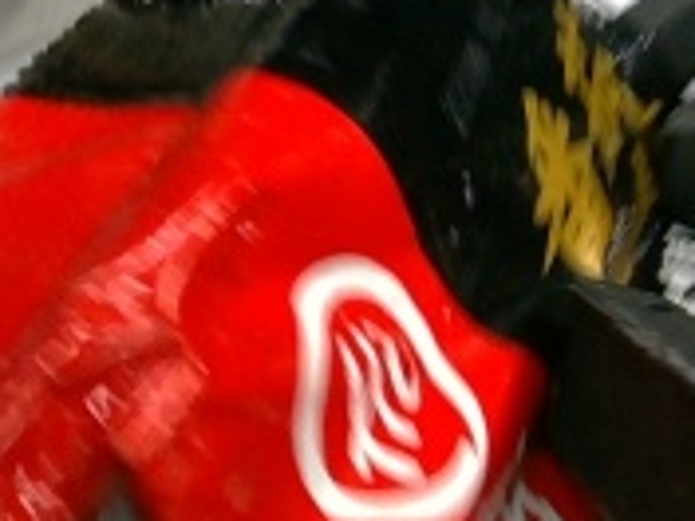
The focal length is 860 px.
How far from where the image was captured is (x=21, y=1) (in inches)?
6.83

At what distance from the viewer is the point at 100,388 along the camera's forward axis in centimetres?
6.7

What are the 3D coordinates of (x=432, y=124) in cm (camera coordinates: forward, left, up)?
(9.1, -0.9, 1.4)

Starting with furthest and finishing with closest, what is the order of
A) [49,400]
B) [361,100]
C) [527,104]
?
[527,104] → [361,100] → [49,400]

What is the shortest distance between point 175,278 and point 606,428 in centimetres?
5.0

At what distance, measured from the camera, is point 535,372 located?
9.8 cm

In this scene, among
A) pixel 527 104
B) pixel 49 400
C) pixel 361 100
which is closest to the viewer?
pixel 49 400

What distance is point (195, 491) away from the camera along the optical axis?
0.071 m

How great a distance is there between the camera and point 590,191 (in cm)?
13.8

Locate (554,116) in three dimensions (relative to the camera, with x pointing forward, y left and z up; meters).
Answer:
(0.132, -0.030, 0.021)

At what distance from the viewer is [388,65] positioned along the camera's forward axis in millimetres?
88

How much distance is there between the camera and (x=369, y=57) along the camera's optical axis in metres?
0.086

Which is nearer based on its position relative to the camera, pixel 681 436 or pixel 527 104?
pixel 681 436

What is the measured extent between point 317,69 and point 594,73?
0.243ft

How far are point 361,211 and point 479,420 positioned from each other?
0.025 m

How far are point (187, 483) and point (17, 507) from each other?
14 mm

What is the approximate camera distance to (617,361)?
0.300ft

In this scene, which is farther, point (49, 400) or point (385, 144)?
point (385, 144)

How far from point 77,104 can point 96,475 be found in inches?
1.51

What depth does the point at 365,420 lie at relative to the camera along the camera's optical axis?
8.1cm

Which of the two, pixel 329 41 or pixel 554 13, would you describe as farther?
pixel 554 13

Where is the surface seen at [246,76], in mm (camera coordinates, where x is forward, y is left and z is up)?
(80, 10, 17)
